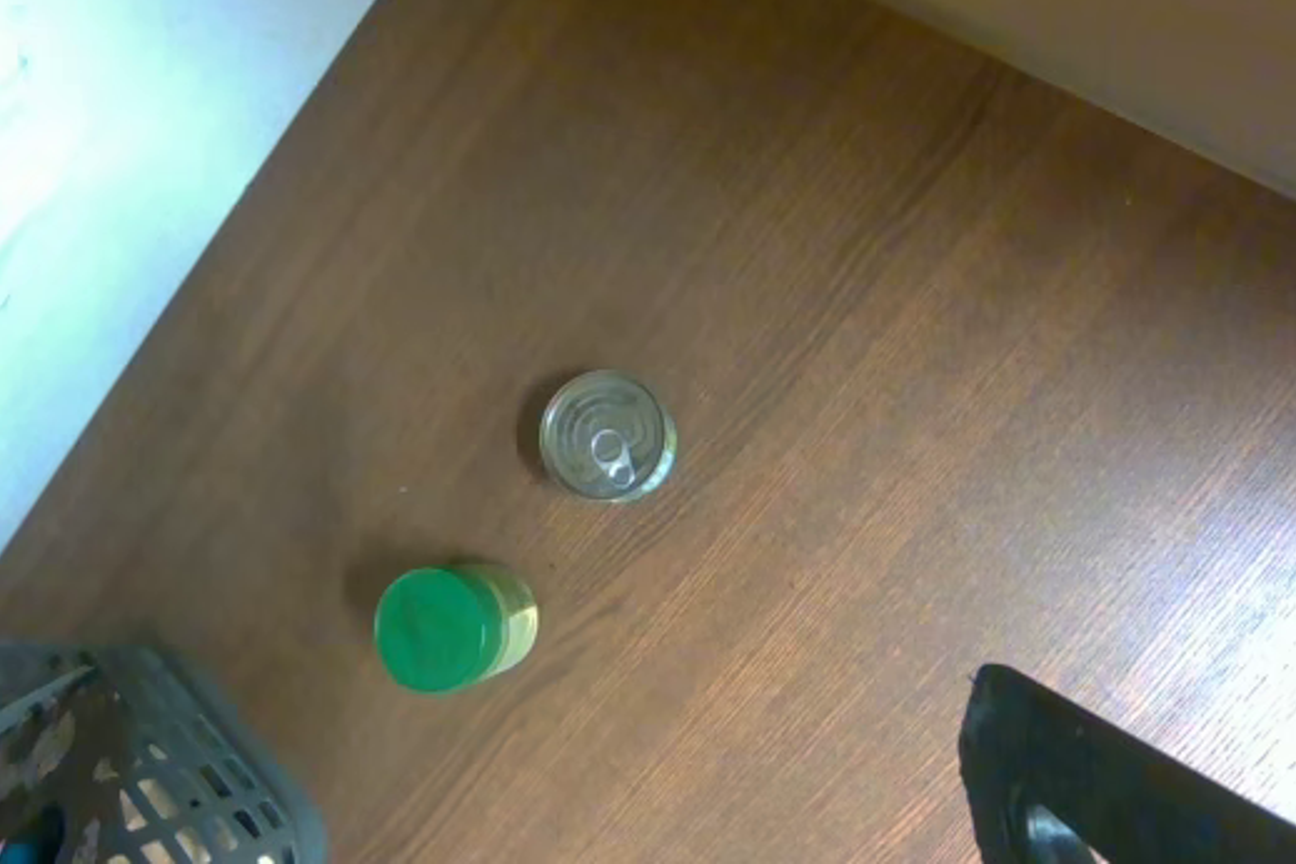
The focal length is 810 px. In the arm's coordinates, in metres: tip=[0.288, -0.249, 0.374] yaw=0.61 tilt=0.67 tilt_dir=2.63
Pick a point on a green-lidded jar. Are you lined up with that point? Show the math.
Green-lidded jar: at (460, 615)
Spot straight below the gripper: (775, 582)
Error right in the image ≈ -0.154 m
Error up in the image ≈ -0.016 m
Image right, in the arm's axes = (cos(yaw), sin(yaw)) = (cos(0.61), sin(0.61)) = (0.820, 0.573)
Image up, in the arm's axes = (-sin(yaw), cos(yaw)) = (-0.573, 0.820)
Move = error right * image right + error up * image up = -0.154 * (0.820, 0.573) + (-0.016) * (-0.573, 0.820) = (-0.117, -0.101) m
Goal = tip + move = (0.288, -0.249) + (-0.117, -0.101) = (0.171, -0.350) m
Distance to move = sqrt((-0.117)^2 + (-0.101)^2) = 0.155 m
Lined up (within 0.02 m)? 0.155 >= 0.02, so no
